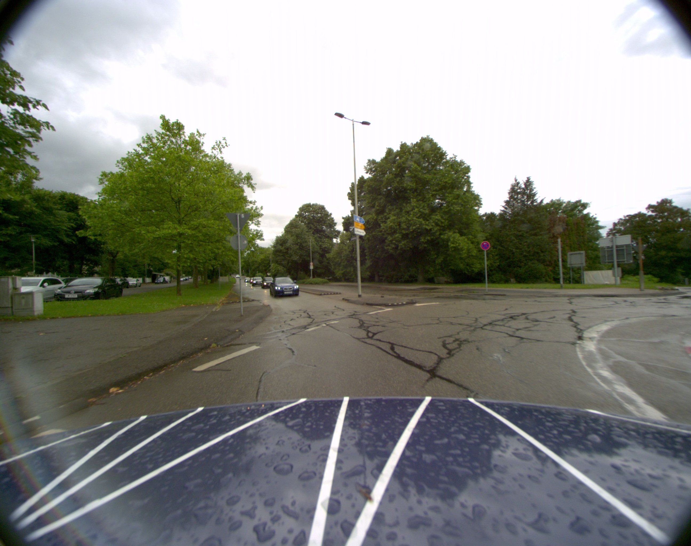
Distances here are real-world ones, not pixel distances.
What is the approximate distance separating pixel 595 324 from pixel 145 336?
1252 centimetres

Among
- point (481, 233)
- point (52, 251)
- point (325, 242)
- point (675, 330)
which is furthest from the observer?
point (325, 242)

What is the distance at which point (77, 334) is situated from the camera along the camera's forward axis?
6.94 metres

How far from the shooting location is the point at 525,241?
92.8 ft

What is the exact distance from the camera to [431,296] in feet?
50.6

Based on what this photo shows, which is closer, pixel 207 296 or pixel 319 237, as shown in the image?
pixel 207 296

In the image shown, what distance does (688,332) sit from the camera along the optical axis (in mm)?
5770

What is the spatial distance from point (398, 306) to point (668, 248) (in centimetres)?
7069

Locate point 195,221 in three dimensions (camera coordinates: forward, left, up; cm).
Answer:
(1850, 1157, 411)

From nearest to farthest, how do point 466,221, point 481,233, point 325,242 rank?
point 466,221, point 481,233, point 325,242

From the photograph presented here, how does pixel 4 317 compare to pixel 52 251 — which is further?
pixel 52 251

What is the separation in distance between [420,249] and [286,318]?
21.9 metres

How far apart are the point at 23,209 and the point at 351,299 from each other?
32.0 meters

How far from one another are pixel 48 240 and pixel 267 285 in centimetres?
2155

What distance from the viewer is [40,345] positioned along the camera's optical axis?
5879 millimetres

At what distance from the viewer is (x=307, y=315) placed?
987cm

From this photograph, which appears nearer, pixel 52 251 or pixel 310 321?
pixel 310 321

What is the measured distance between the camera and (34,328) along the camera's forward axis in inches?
302

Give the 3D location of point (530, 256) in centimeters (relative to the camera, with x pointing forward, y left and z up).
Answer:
(2786, -2110, 222)

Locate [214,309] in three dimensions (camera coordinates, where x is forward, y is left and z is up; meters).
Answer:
(13.29, 7.25, -1.86)

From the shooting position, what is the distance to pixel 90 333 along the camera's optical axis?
7.00m

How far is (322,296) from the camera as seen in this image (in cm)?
1769

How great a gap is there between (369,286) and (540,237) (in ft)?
65.1
